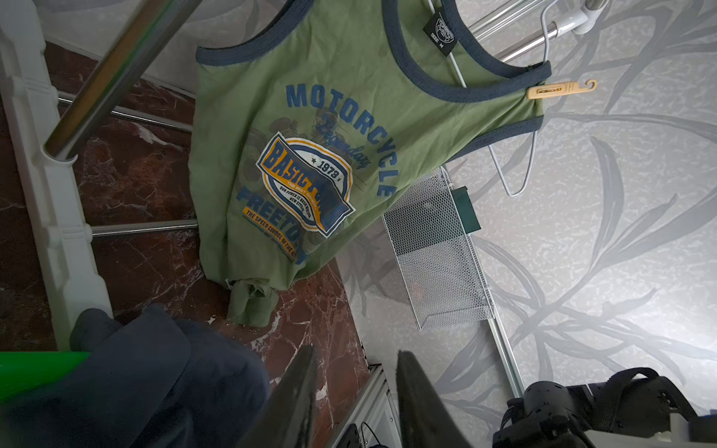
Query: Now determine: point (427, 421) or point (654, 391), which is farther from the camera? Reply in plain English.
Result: My answer is point (654, 391).
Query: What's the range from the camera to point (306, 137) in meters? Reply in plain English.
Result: Roughly 0.360 meters.
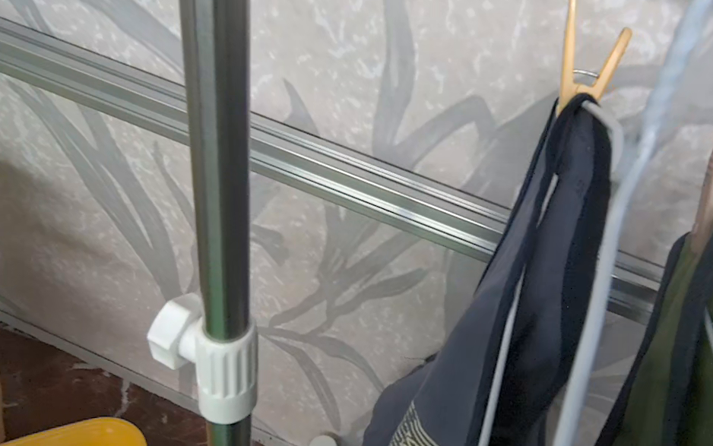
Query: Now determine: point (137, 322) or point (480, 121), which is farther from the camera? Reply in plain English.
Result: My answer is point (137, 322).
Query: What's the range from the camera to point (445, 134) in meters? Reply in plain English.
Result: Roughly 0.381 meters.
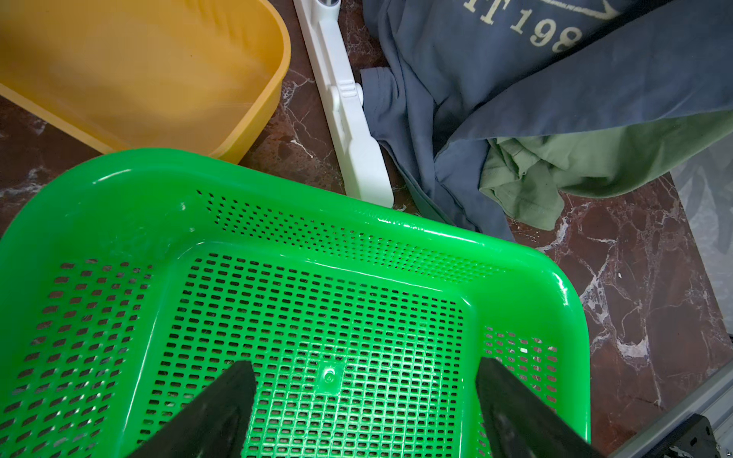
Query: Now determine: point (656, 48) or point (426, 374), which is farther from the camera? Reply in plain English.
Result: My answer is point (426, 374).
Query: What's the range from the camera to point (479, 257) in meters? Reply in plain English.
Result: Roughly 0.199 meters.
